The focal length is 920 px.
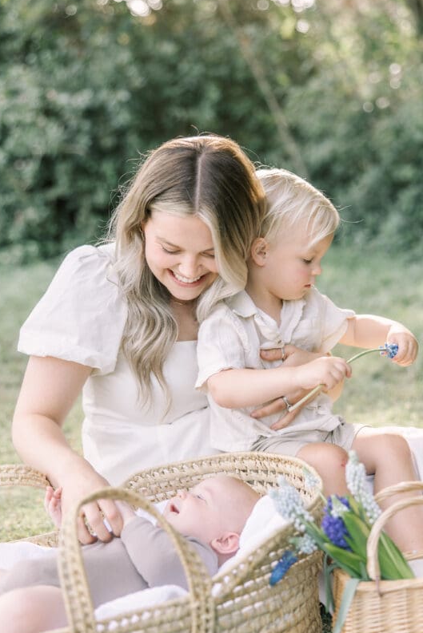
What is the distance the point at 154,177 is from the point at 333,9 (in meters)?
7.98

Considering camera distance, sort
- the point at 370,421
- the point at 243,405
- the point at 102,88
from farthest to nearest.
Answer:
1. the point at 102,88
2. the point at 370,421
3. the point at 243,405

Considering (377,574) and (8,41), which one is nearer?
(377,574)

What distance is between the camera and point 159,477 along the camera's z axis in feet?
8.84

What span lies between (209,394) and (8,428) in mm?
2244

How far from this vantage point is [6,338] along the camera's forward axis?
20.7ft

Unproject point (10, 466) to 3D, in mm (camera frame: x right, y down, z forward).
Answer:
(-539, 404, 2480)

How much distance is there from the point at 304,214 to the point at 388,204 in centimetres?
683

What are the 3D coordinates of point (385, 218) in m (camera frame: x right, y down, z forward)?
(1.75, -0.99, 9.24)

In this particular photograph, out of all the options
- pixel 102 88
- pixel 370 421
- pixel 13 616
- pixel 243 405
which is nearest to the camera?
pixel 13 616

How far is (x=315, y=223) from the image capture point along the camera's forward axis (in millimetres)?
2661

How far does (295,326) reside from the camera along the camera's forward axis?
2790 mm

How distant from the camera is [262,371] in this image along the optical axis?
2484 mm

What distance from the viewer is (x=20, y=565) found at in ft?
7.06

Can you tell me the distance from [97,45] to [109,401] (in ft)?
25.5

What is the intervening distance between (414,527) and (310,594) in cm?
33

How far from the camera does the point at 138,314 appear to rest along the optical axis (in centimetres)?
267

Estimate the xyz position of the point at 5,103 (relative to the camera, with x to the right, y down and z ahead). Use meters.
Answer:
(-2.13, -2.21, 9.68)

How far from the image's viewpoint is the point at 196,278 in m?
2.59

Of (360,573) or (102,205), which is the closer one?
(360,573)

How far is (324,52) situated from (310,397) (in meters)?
8.28

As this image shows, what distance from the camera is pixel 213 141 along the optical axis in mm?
2692

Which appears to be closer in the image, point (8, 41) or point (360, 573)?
point (360, 573)
